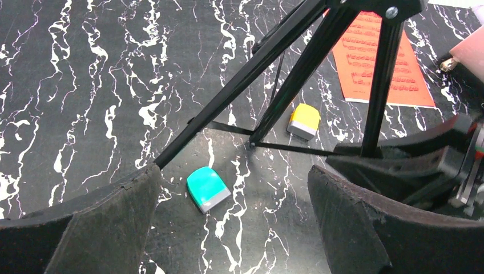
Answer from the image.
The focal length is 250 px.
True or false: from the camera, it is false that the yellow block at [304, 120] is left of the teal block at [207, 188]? True
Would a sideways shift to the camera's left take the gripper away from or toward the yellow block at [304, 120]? Away from
